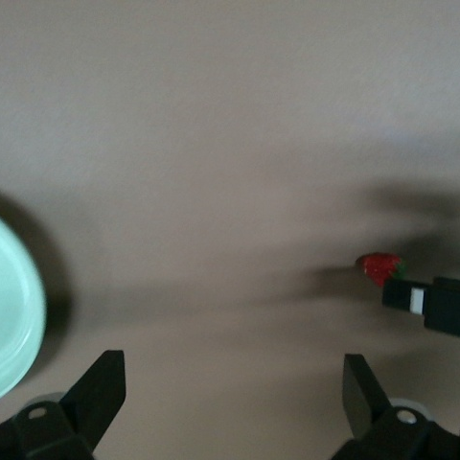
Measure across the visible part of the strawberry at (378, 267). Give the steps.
True size ≈ 3.2 cm
Opposite edges: (365, 274), (399, 257)
Size in pixels = √((399 - 365)² + (274 - 257)²) = 38 px
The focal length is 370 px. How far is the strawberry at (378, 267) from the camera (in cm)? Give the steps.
Depth = focal length × true size / size in pixels = 370 × 3.2 / 38 = 31.2 cm
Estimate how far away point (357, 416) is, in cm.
12.8
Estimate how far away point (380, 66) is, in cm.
30.1
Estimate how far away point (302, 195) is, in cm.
31.8
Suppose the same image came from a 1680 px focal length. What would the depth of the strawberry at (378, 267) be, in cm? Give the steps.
Depth = focal length × true size / size in pixels = 1680 × 3.2 / 38 = 141.5 cm
